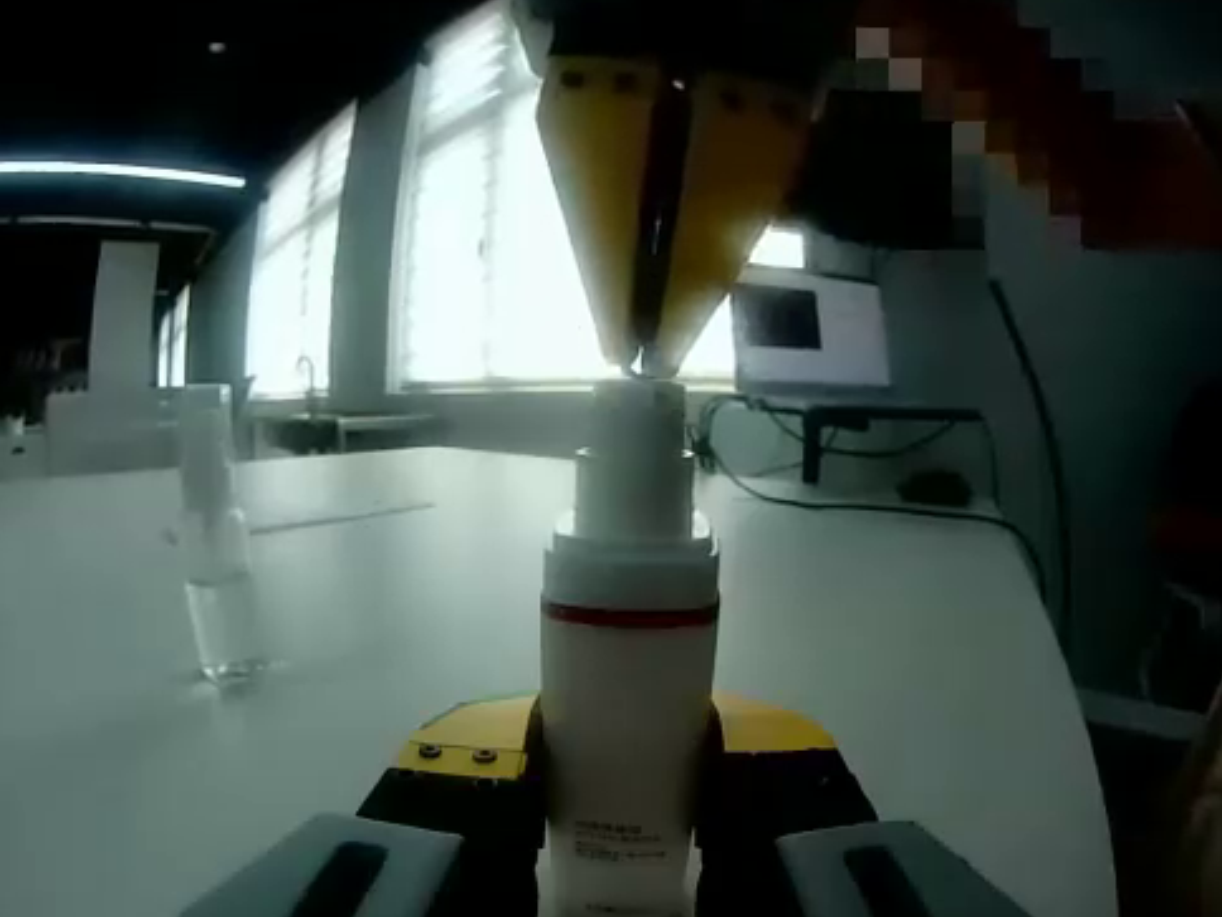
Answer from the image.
| the bottle at x=634, y=562 width | 0.029 m |
